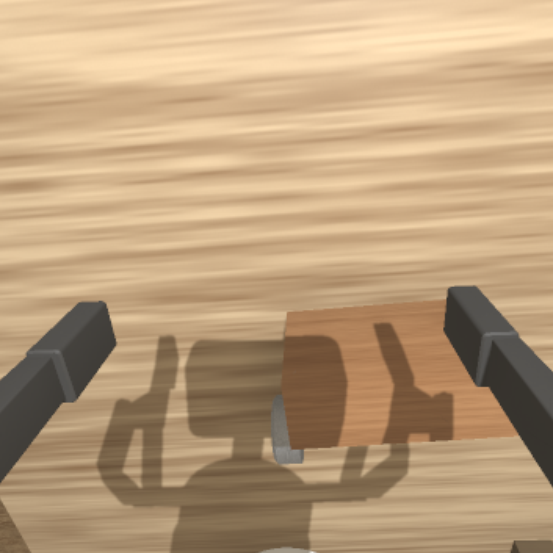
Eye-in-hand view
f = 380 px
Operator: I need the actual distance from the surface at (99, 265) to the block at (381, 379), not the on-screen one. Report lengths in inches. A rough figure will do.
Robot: 6 inches
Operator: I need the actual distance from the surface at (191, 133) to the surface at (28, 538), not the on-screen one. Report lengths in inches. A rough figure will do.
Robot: 14 inches
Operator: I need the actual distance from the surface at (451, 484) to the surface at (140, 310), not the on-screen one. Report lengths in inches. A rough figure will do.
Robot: 10 inches
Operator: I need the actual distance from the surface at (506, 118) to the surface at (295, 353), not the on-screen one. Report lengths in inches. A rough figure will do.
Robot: 6 inches
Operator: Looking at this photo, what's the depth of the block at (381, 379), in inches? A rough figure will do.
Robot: 7 inches
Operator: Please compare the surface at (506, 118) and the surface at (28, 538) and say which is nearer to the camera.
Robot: the surface at (506, 118)
